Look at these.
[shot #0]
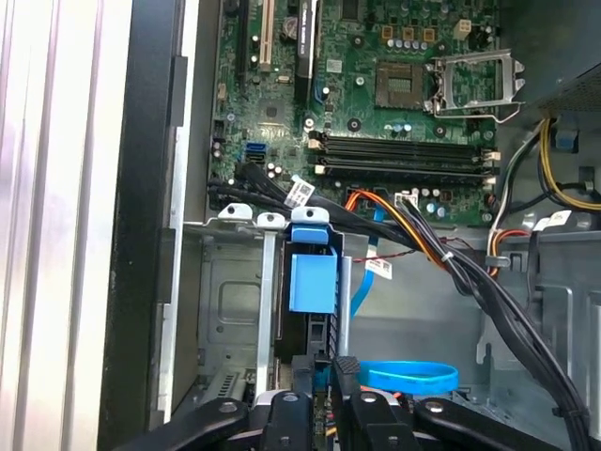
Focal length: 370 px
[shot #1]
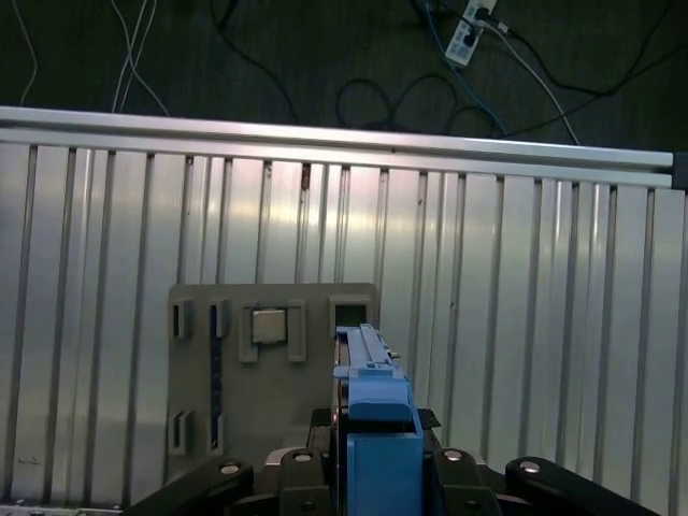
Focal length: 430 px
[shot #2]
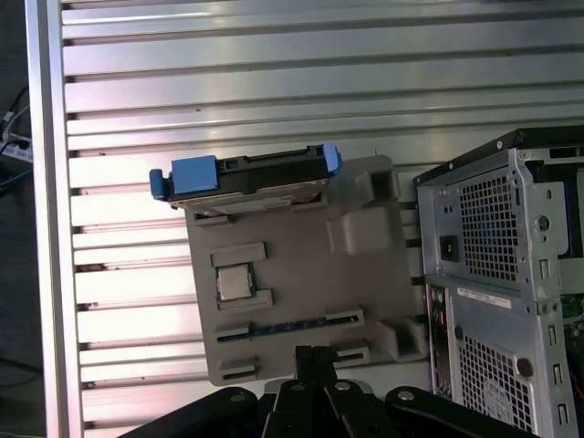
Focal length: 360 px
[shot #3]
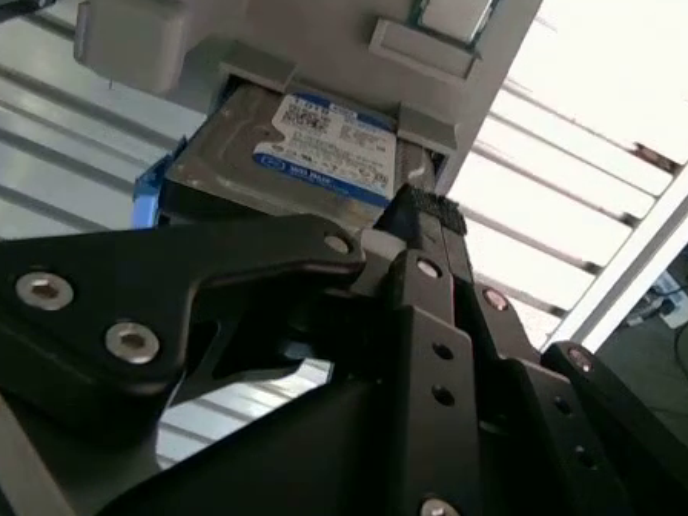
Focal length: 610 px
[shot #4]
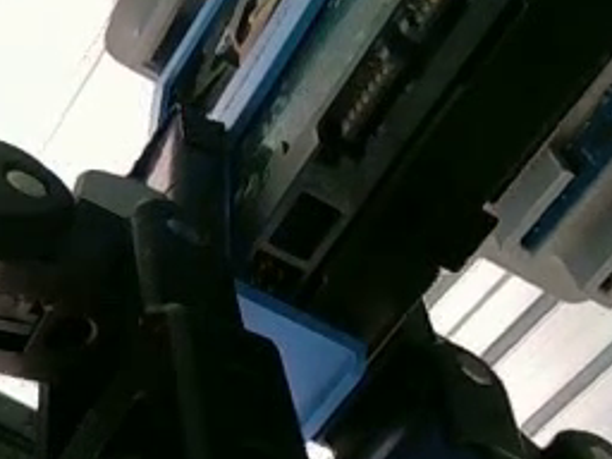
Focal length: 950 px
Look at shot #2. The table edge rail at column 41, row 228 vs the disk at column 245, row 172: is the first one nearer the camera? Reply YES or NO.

NO

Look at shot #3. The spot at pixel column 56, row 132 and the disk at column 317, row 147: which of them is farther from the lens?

the spot at pixel column 56, row 132

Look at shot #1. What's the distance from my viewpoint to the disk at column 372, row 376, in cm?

13.9cm

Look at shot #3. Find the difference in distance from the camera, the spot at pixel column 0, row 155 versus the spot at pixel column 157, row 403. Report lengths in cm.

31.4cm

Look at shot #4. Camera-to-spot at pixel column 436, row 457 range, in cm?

11.6cm

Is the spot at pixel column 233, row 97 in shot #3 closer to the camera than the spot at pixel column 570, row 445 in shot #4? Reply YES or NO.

NO

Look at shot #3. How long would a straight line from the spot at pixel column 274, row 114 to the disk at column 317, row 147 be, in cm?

3.0cm

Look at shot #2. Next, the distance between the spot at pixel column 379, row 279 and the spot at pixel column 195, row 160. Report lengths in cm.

23.3cm

